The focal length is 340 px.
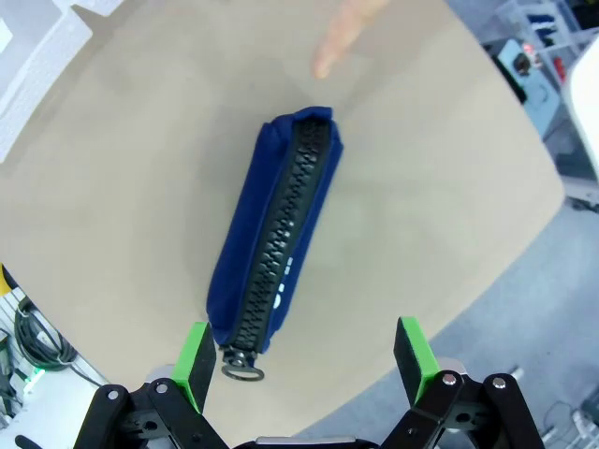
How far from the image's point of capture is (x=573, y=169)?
1.160 meters

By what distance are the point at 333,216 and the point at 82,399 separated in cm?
54.8

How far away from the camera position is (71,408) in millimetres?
441

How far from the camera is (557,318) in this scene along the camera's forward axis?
4.640ft

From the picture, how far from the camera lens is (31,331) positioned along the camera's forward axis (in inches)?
18.43

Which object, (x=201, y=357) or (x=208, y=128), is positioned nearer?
(x=201, y=357)

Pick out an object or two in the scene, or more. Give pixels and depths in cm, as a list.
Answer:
- navy zippered pouch [277, 233]: 23.3 cm

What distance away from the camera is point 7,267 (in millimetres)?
322

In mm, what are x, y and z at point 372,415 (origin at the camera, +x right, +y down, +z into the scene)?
(351, 890, 1447)

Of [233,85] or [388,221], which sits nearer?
[233,85]

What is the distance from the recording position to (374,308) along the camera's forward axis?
353 millimetres

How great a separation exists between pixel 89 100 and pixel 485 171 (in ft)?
1.388

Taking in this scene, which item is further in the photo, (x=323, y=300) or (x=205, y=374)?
(x=323, y=300)

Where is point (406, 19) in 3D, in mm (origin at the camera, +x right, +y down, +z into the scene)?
(107, -213, 284)

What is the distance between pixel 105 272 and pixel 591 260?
205.9 cm

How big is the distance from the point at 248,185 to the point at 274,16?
16.7 cm

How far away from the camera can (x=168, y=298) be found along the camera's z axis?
0.340 meters

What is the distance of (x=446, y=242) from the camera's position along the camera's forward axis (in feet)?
1.115
